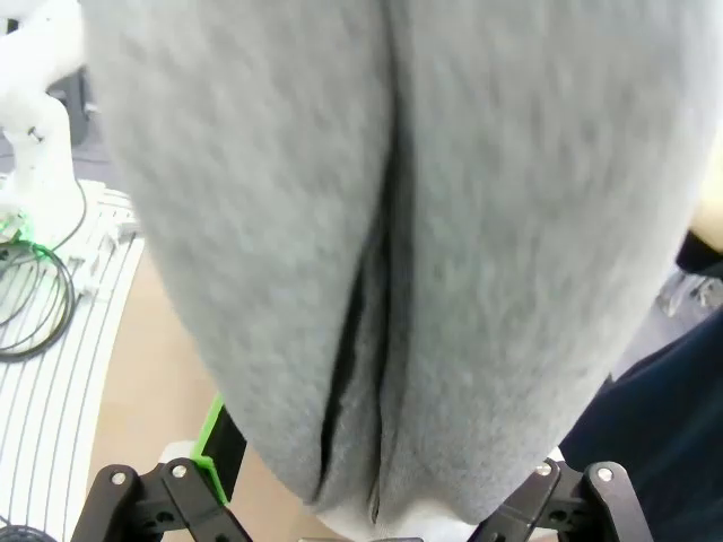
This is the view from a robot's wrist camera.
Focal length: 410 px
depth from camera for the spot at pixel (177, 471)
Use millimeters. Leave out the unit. 86
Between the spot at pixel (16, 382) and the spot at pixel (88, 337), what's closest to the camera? spot at pixel (16, 382)
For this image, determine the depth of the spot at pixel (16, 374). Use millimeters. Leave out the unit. 446
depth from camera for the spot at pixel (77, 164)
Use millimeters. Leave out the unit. 1681
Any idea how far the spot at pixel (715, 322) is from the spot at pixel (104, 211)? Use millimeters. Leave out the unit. 1012
